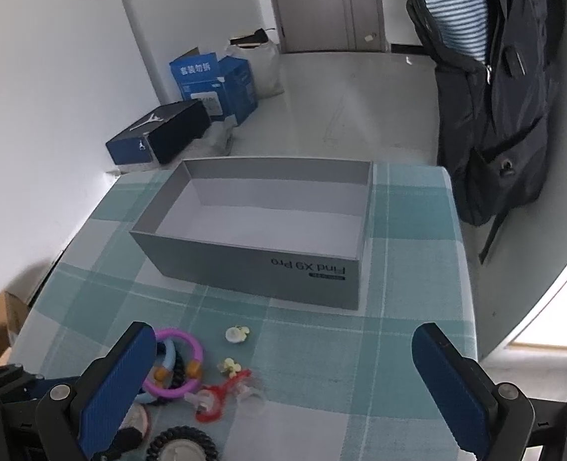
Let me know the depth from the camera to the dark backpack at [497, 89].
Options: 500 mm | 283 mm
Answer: 283 mm
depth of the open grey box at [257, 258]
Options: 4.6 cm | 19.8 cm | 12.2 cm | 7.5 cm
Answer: 19.8 cm
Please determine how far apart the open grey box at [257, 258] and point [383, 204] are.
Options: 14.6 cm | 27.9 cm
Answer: 14.6 cm
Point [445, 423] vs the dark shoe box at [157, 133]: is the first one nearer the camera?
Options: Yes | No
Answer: Yes
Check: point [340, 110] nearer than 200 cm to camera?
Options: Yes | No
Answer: Yes
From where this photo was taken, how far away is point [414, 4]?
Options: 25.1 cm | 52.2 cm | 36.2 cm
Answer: 25.1 cm
